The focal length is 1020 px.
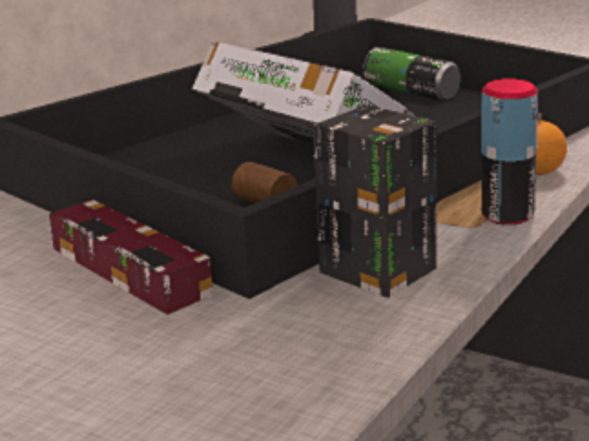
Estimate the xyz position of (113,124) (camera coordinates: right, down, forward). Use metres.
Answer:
(-0.206, -0.111, 1.216)

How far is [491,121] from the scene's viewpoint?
941mm

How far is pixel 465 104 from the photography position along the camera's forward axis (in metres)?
1.32

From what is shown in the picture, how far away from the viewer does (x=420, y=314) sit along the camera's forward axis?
83.8 cm

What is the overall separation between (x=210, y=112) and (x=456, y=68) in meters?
0.32

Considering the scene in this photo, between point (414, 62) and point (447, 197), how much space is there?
34.6cm

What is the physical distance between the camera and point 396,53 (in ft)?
4.50

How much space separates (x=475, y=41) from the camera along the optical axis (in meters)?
1.35

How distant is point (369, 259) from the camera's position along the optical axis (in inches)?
34.07

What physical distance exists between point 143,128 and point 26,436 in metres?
0.57

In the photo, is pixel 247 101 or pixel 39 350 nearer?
pixel 39 350

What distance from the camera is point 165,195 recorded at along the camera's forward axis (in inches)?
36.33

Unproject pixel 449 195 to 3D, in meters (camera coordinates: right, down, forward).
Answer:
(0.159, -0.024, 1.051)

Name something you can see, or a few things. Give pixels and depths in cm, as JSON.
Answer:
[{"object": "cylinder", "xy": [259, 183], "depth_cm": 102.7}, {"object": "can", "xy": [413, 73], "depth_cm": 133.7}, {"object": "box", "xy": [132, 256], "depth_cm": 88.7}]

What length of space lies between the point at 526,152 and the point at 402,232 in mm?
172

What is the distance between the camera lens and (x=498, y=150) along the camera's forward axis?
94.7 cm
